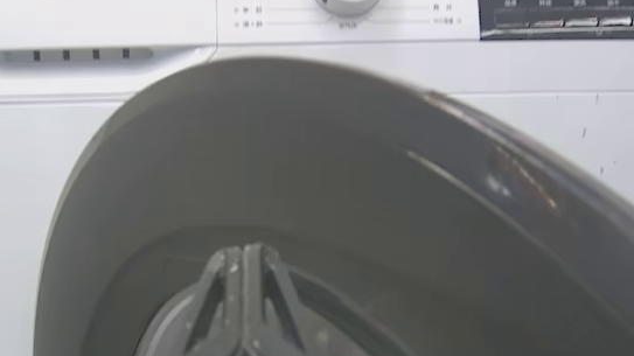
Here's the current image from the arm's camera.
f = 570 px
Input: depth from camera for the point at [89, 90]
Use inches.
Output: The camera sees the point at [89, 90] at a depth of 16.5 in.
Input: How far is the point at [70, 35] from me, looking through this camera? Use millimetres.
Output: The distance between the lens and the point at [70, 35] is 419 mm.
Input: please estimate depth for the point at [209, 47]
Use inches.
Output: The camera is separated from the point at [209, 47] by 17.0 in.
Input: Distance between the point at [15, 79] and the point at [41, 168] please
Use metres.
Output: The real-world distance between the point at [15, 79] and the point at [41, 168] is approximately 0.068 m.
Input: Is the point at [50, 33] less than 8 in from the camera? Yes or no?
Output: no
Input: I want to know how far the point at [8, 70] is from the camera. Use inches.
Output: Seen from the camera, the point at [8, 70] lies at a depth of 16.2 in.
